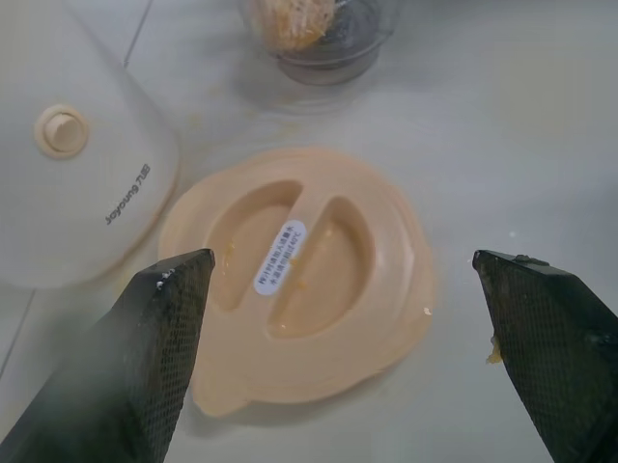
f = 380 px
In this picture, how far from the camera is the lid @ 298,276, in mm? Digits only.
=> 172
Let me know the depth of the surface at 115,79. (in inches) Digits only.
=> 7.1
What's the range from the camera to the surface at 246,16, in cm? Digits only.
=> 23.8
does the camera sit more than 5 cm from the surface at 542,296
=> Yes.
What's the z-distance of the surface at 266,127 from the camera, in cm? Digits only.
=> 24.3
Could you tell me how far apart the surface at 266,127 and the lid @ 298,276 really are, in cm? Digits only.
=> 11.4
